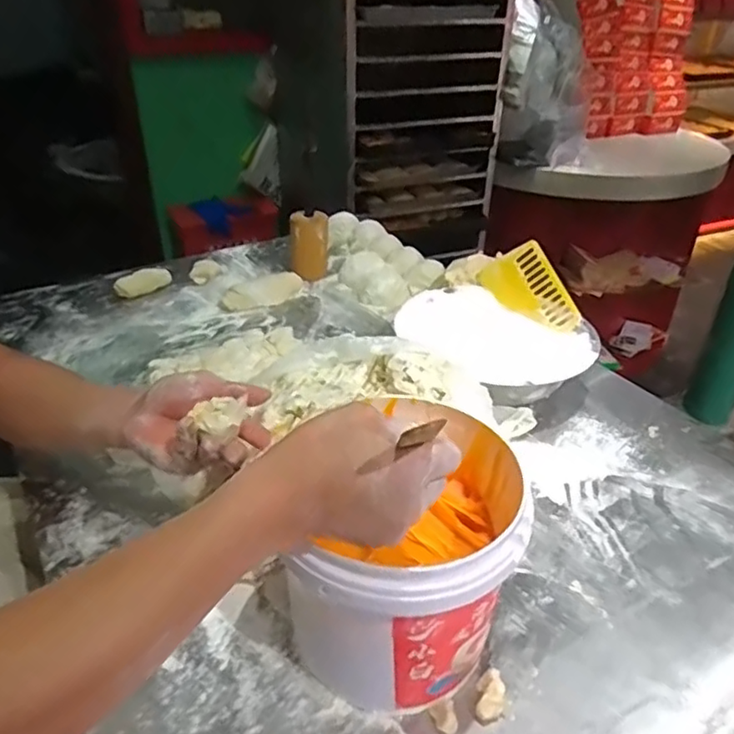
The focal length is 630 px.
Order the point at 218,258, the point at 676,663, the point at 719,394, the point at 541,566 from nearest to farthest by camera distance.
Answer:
the point at 676,663 → the point at 541,566 → the point at 218,258 → the point at 719,394

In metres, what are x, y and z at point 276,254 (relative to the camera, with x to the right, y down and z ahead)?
(-0.193, -0.240, 1.335)

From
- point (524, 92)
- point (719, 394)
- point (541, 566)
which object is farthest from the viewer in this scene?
point (719, 394)

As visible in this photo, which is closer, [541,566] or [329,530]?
[329,530]

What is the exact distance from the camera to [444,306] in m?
0.97

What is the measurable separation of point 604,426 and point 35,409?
71.7cm

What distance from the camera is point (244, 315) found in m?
1.09

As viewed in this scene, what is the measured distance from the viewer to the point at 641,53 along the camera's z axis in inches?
87.69

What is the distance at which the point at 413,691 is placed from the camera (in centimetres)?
49.8

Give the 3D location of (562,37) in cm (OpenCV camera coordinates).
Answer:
(59.2, -99.9, 189.3)

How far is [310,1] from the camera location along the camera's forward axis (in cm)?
184.3

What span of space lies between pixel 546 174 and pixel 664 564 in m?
1.49

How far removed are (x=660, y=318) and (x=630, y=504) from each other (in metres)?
1.94

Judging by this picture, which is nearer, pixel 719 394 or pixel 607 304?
pixel 719 394

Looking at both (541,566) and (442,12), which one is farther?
(442,12)

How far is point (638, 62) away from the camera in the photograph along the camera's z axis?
87.02 inches

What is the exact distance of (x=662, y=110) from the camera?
7.553 feet

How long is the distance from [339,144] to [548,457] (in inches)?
48.72

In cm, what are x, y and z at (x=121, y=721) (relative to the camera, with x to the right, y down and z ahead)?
(-20.1, 29.1, 51.2)

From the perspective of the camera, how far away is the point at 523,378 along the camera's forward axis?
2.624ft

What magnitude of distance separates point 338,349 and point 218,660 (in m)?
0.39

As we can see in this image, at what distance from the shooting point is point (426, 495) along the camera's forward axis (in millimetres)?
398

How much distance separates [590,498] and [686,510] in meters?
0.11
